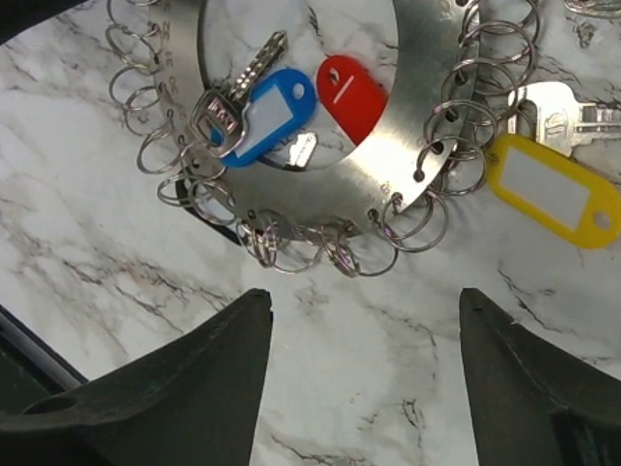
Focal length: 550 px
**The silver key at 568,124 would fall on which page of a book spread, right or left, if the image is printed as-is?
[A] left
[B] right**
[B] right

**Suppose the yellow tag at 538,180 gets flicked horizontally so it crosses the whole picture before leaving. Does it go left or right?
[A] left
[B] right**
[A] left

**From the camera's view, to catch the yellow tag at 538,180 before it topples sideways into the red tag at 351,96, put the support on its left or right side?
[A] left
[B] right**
[A] left

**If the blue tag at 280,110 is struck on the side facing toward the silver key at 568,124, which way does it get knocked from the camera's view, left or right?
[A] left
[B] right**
[A] left

